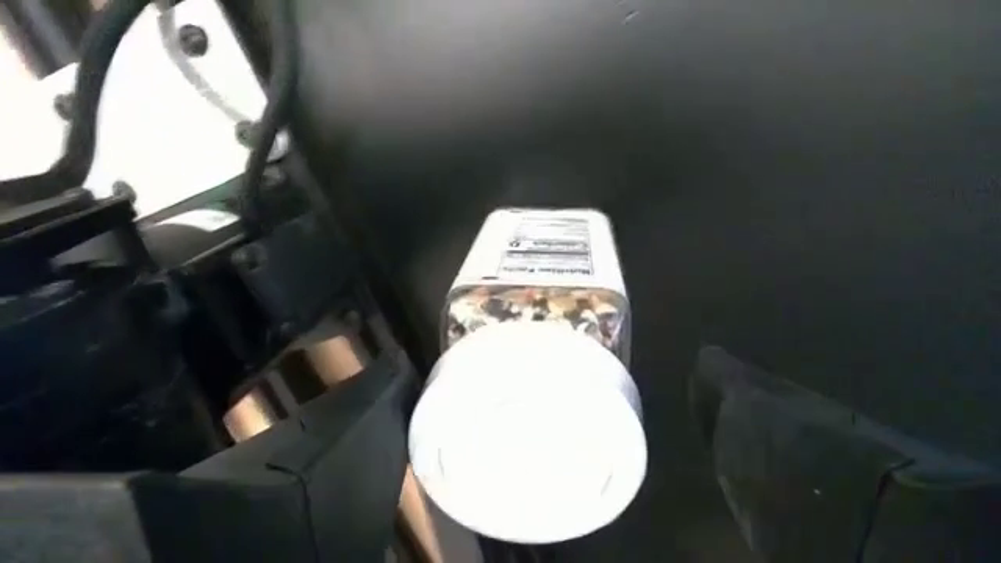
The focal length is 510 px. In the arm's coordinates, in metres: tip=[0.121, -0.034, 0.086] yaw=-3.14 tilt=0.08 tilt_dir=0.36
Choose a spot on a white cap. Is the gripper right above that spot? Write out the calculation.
White cap: pixel (530, 455)
Where the gripper would land: (551, 375)
Error right in the picture: about -0.004 m
Error up in the picture: about 0.002 m
Picture right, in the arm's axes = (cos(yaw), sin(yaw)) = (cos(-3.14), sin(-3.14)) = (-1.000, -0.002)
Picture up, in the arm's axes = (-sin(yaw), cos(yaw)) = (0.002, -1.000)
Move = error right * picture right + error up * picture up = -0.004 * (-1.000, -0.002) + 0.002 * (0.002, -1.000) = (0.004, -0.002) m
Goal = tip + move = (0.121, -0.034) + (0.004, -0.002) = (0.125, -0.036) m
Distance to move = sqrt(0.004^2 + (-0.002)^2) = 0.004 m
Lined up (within 0.02 m)? 0.004 < 0.02, so yes
